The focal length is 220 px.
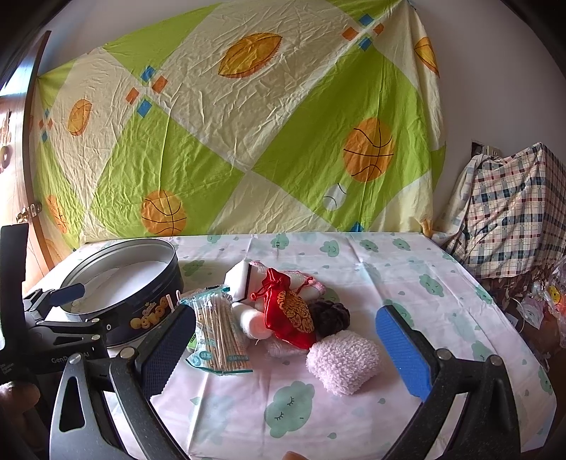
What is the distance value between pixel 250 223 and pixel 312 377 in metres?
0.431

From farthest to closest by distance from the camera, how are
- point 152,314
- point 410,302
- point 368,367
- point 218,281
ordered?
point 218,281 > point 410,302 > point 152,314 > point 368,367

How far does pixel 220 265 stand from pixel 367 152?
0.426 meters

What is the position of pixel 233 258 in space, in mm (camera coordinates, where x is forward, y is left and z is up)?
(460, 112, -31)

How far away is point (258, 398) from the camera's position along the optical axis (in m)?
0.185

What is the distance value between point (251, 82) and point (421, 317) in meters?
0.561

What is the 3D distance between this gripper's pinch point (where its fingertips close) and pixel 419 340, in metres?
0.080

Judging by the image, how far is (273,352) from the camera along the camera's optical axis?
0.229m

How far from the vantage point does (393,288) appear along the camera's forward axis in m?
0.343

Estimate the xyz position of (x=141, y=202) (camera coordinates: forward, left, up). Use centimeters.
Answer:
(49.9, 39.7, 11.2)

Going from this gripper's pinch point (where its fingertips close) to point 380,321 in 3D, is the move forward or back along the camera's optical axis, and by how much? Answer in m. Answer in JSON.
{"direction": "back", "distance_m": 0.025}

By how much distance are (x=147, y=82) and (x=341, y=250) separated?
648mm

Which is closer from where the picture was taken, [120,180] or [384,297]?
[384,297]

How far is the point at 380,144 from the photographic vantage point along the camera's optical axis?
17.99 inches

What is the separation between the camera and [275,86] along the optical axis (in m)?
0.392

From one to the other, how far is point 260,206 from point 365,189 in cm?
27.2

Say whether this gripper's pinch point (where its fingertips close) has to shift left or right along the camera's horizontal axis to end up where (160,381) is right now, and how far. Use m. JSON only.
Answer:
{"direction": "left", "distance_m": 0.053}

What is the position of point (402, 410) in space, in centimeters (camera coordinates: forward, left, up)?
(15.1, -12.2, -17.3)

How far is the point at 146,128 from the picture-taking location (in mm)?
408

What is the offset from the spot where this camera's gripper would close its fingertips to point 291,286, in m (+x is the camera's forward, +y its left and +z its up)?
(0.185, -0.007, -0.026)

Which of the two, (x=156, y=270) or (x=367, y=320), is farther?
(x=156, y=270)

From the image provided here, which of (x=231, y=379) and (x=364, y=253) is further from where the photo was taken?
(x=364, y=253)

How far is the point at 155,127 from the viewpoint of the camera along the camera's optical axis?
409mm

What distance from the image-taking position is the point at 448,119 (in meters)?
0.397

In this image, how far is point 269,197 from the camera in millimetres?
537

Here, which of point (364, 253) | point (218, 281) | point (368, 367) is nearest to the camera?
point (368, 367)

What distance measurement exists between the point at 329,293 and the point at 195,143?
0.434 m
